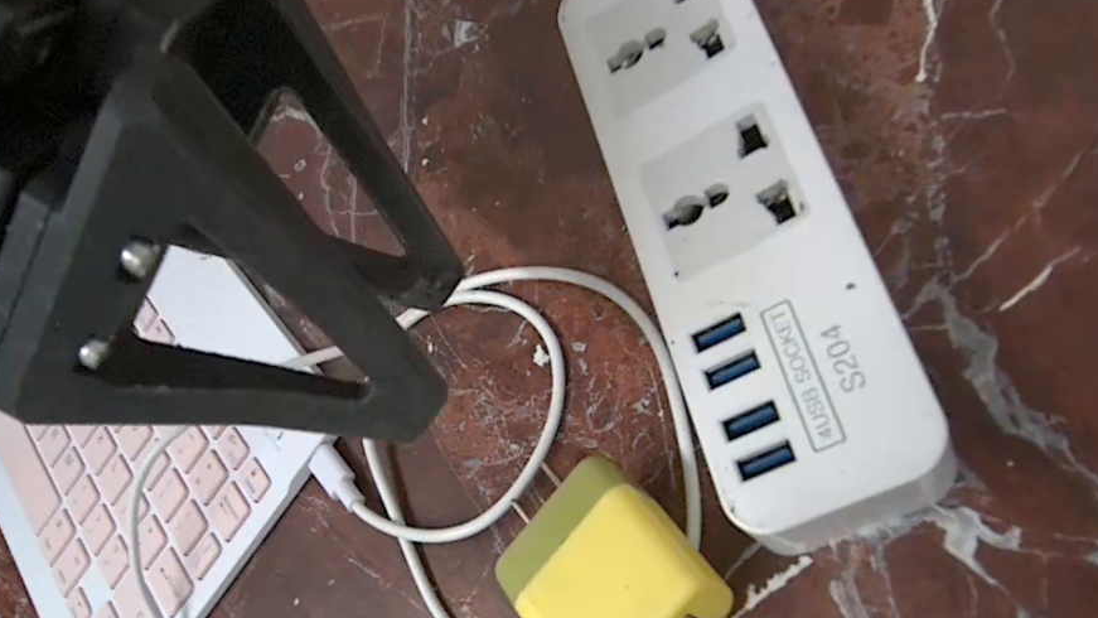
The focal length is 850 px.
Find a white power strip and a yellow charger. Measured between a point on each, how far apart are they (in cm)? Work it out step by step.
White power strip: at (813, 402), depth ~ 18.6 cm
Yellow charger: at (619, 598), depth ~ 19.7 cm
Gap across the image ~ 5.9 cm
Depth gap = 19.7 - 18.6 = 1.1 cm
Distance = sqrt(gap across the image**2 + depth gap**2) = sqrt(5.9**2 + 1.1**2) = 6.0 cm
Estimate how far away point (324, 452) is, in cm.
28.3
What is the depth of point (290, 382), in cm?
17.0
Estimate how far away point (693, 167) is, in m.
0.214
